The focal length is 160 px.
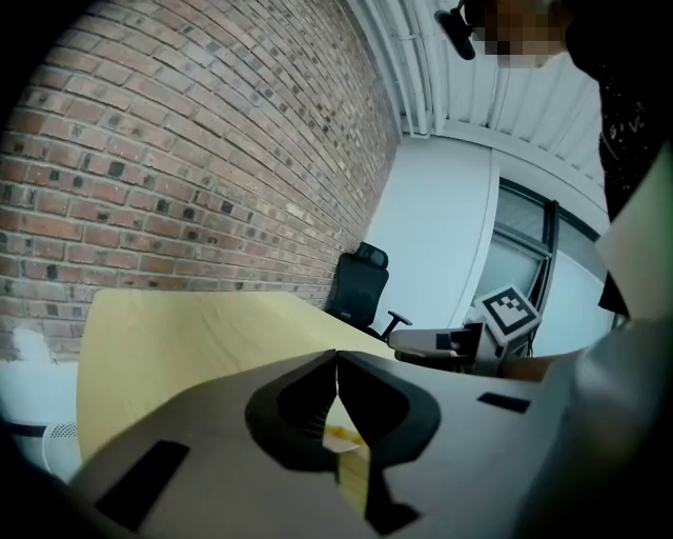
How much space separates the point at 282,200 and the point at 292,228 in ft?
0.545

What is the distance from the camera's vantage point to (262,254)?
711 millimetres

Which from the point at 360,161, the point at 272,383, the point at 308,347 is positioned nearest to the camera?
the point at 272,383

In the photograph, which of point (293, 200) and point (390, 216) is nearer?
point (293, 200)

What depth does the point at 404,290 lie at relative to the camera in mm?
1470

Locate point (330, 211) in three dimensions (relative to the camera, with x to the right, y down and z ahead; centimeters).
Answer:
(-4.0, -39.7, 102.5)

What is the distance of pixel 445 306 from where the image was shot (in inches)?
50.38

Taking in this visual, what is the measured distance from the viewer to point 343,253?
1377 millimetres

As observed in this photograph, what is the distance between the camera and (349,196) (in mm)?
1149

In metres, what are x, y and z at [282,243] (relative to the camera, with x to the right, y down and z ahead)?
(-0.282, -0.138, 0.792)

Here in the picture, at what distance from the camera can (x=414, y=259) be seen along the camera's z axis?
4.768 feet

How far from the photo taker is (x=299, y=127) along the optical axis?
1.920ft

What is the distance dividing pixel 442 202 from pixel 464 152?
78.3cm

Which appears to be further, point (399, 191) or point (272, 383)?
point (399, 191)

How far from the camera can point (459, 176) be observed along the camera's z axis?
129.9 centimetres

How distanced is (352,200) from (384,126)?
0.886 meters

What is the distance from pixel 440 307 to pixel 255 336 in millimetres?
1526

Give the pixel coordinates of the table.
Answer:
(179,337)
